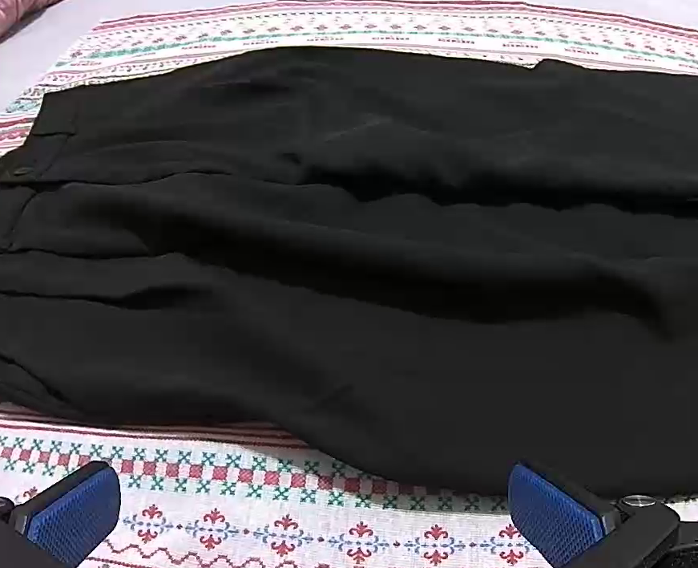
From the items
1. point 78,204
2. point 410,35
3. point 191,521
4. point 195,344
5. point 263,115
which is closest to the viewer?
point 191,521

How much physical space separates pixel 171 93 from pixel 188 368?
31.8 centimetres

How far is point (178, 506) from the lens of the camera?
8.82 inches

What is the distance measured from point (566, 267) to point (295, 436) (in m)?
0.16

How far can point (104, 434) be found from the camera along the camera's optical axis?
0.817 ft

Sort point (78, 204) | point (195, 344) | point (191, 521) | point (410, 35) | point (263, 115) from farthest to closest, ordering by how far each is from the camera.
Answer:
point (410, 35) → point (263, 115) → point (78, 204) → point (195, 344) → point (191, 521)

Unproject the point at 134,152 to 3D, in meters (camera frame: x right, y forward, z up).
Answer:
(-0.158, 0.416, 0.100)

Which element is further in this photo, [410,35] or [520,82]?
[410,35]

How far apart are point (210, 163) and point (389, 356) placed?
0.20m

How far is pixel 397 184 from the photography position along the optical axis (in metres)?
0.38

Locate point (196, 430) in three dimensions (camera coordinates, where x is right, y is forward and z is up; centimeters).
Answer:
(-6.7, 25.0, -6.4)

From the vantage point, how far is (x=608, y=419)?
243 millimetres

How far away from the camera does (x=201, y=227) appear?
13.23 inches

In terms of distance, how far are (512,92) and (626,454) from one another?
349 millimetres

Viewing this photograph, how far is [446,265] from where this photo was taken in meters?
0.30

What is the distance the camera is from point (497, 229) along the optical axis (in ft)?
1.13

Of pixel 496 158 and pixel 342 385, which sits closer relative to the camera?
pixel 342 385

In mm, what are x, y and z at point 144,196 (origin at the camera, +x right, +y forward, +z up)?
(-128, 358, 56)

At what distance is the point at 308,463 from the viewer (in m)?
0.24

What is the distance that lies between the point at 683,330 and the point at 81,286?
1.078 feet

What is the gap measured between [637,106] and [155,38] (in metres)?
0.54

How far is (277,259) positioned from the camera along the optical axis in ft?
1.06
